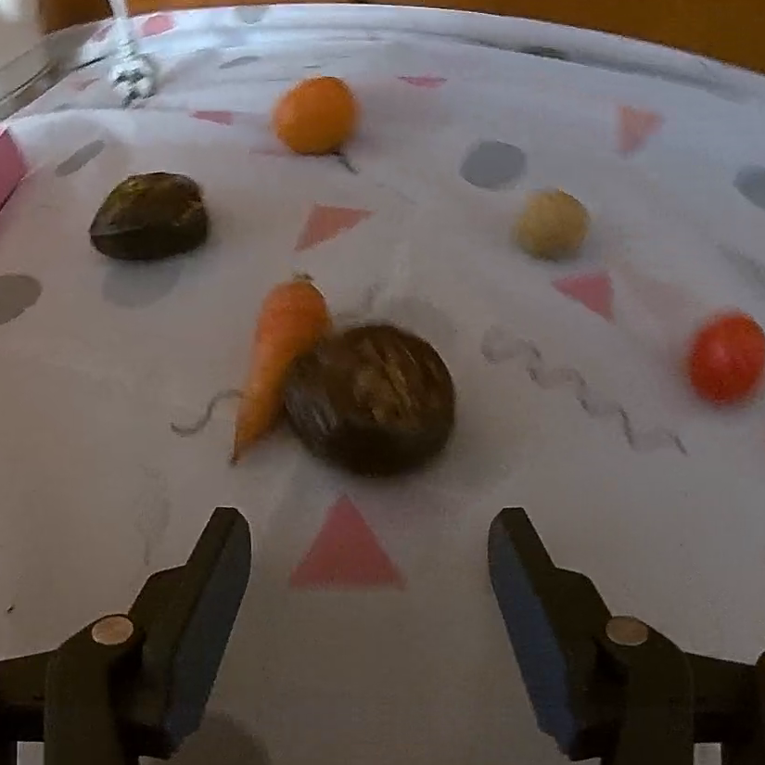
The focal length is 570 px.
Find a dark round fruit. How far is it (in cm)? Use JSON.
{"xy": [372, 404], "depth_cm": 13.3}
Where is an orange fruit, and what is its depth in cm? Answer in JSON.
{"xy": [315, 111], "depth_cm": 23.9}
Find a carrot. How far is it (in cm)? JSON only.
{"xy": [295, 312], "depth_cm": 16.2}
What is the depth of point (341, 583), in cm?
12.3
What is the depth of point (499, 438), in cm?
14.9
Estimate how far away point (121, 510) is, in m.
0.14
